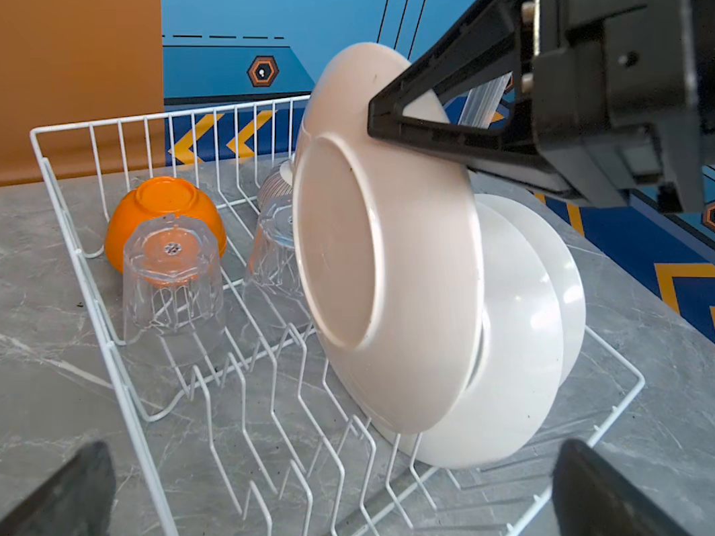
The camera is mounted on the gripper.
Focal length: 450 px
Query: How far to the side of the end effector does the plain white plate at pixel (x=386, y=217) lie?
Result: right: 2.1 cm
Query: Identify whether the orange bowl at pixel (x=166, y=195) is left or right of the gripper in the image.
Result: left
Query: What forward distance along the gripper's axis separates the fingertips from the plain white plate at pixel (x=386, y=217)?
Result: about 9.7 cm
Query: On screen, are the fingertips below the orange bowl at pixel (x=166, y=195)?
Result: yes
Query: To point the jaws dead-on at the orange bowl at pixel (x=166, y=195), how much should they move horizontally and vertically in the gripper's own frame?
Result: left: 15.8 cm, then down: 9.6 cm
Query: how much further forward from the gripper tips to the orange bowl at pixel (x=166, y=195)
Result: about 33.5 cm
